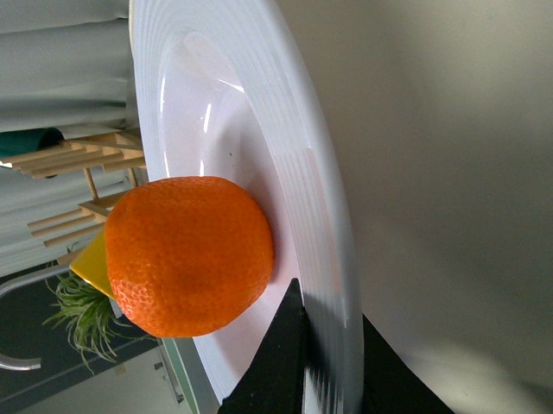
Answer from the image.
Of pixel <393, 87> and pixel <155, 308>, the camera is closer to pixel <393, 87>.
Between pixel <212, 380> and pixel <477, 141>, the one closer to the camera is pixel <477, 141>.
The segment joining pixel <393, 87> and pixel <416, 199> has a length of 0.028 m.
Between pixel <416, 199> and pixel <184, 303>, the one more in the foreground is pixel <416, 199>.
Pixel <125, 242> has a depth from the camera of 0.128 m.
